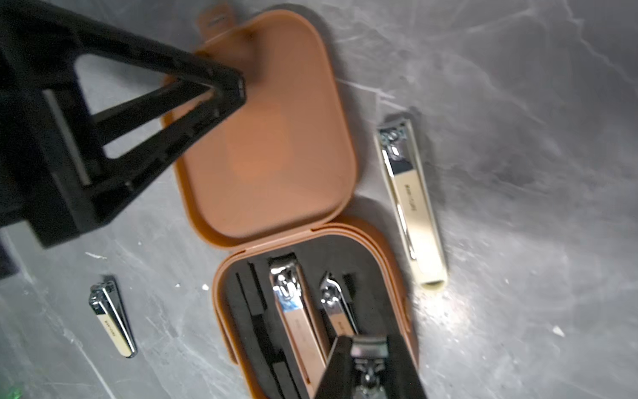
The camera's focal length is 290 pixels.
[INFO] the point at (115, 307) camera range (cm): 22.8
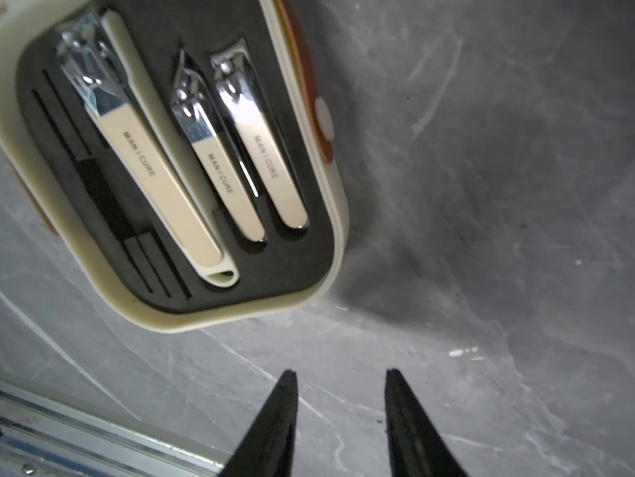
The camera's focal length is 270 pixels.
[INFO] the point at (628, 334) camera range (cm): 9.6
